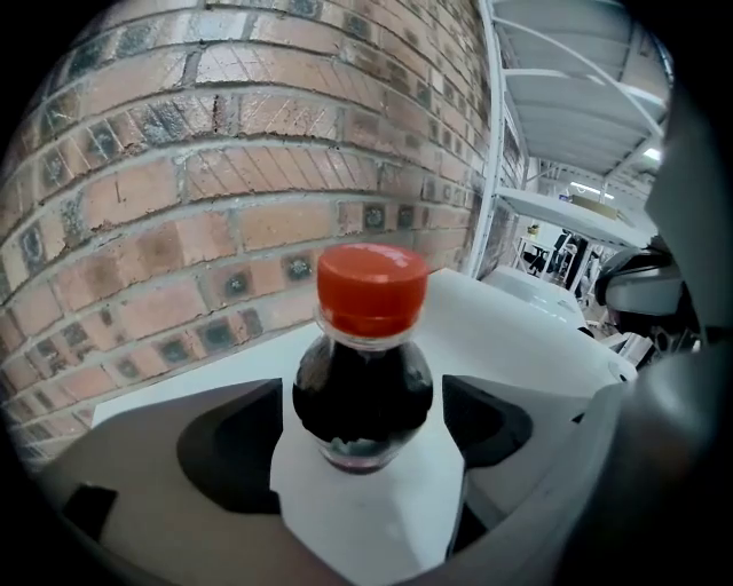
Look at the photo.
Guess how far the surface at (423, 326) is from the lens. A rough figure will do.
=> 27cm.
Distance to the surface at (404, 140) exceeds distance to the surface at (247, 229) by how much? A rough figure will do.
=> 7cm.
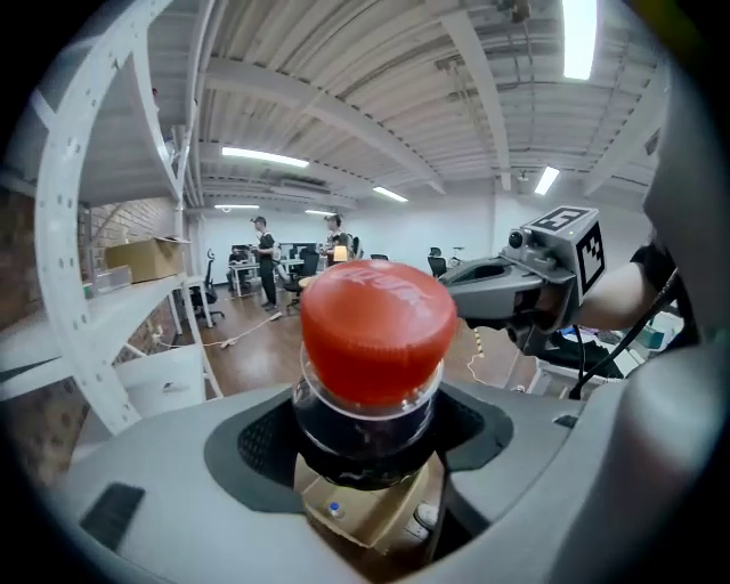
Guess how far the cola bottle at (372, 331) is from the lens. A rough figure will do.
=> 6cm.
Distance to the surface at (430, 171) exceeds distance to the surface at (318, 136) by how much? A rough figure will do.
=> 98cm.
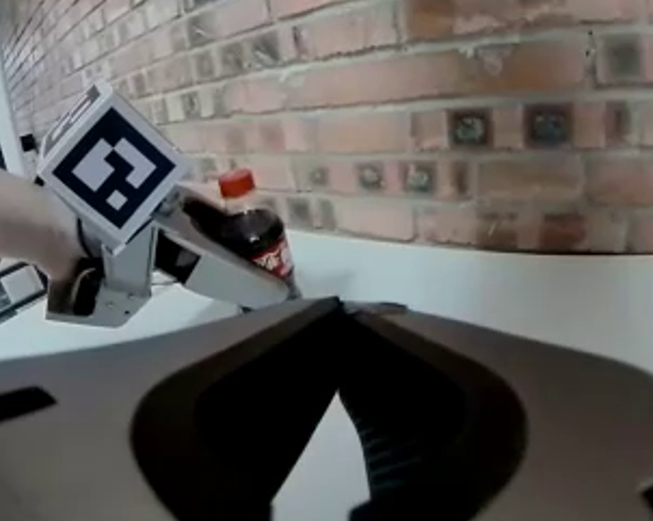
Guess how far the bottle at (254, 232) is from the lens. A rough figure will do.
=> 27cm.
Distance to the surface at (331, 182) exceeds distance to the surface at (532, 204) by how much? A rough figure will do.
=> 11cm.
